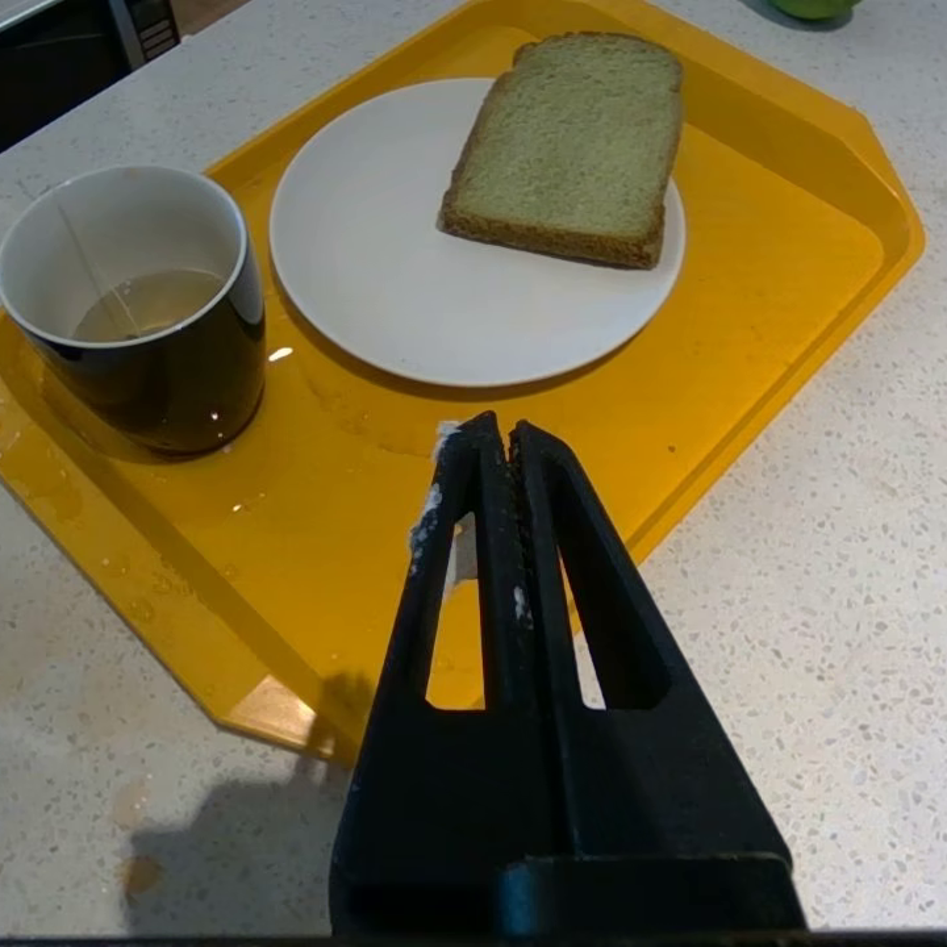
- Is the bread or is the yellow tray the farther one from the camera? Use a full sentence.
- Of the bread and the yellow tray, the one farther from the camera is the bread.
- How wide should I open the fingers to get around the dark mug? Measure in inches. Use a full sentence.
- The width across the dark mug works out to 4.5 in.
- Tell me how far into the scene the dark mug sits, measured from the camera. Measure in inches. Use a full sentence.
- The dark mug has a depth from the camera of 11.7 in.
